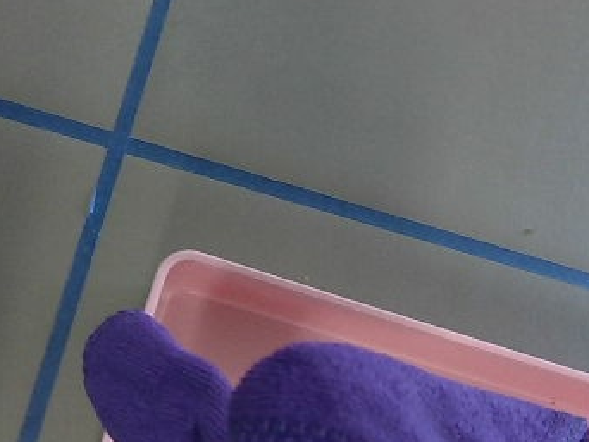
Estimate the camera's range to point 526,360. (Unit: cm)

~38.4 cm

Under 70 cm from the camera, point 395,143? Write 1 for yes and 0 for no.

1

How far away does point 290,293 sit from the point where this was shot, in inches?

~15.1 in

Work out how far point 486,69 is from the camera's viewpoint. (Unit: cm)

~51.5 cm

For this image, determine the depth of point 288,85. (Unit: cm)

~48.6 cm

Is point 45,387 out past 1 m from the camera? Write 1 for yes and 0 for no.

0

